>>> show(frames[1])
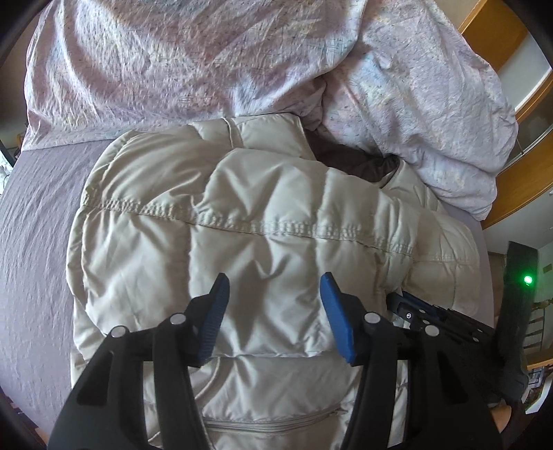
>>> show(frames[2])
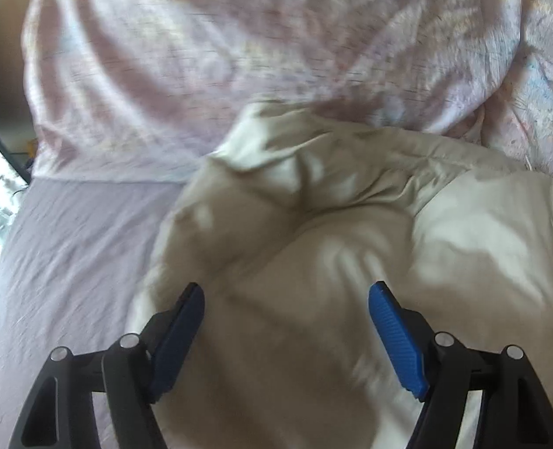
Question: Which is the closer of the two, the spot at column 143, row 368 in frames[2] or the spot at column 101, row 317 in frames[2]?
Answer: the spot at column 143, row 368 in frames[2]

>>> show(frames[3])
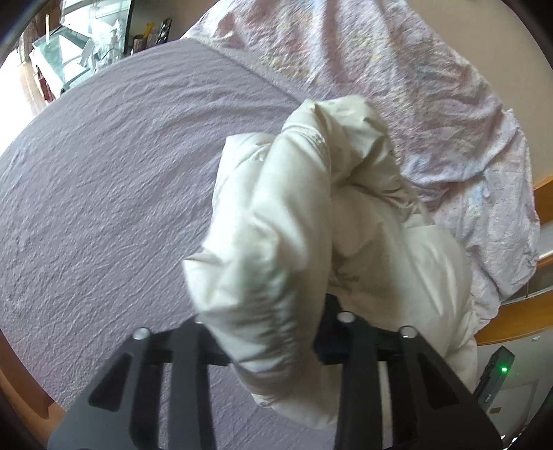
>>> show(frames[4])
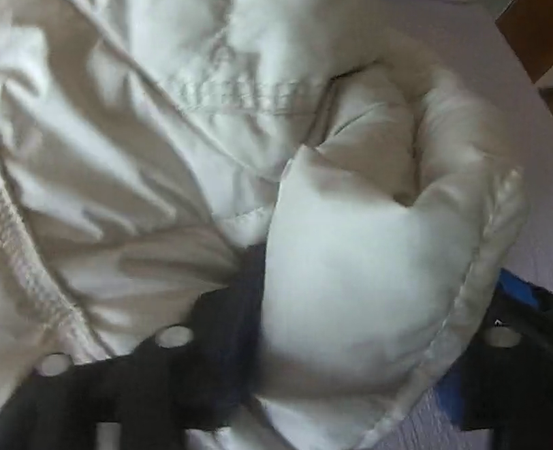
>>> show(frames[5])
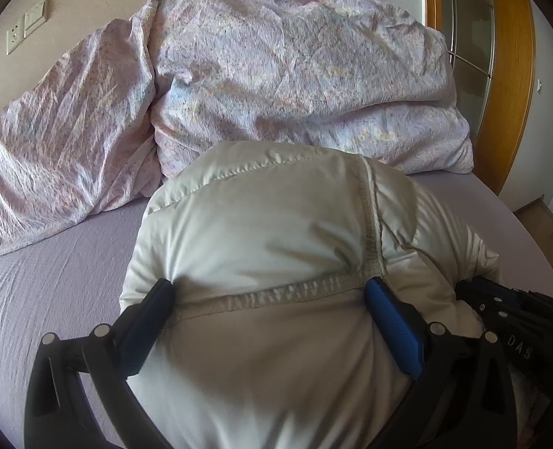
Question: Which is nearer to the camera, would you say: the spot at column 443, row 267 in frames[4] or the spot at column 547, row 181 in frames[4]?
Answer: the spot at column 443, row 267 in frames[4]

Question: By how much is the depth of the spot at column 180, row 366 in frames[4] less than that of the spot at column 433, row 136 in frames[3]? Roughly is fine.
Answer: 17 centimeters

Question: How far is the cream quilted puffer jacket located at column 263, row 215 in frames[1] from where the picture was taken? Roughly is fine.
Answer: 16 centimeters

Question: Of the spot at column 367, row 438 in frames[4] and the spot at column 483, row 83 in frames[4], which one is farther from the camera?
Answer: the spot at column 483, row 83 in frames[4]

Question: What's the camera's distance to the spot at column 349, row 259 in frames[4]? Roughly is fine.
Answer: 8 centimeters

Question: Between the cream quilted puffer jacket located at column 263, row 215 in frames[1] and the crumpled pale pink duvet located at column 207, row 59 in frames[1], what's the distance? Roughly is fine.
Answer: 19 centimeters

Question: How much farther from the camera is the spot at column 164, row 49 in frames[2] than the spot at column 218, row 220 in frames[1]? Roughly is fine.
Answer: 3 centimeters

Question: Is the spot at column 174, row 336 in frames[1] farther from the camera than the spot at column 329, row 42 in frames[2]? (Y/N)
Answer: N

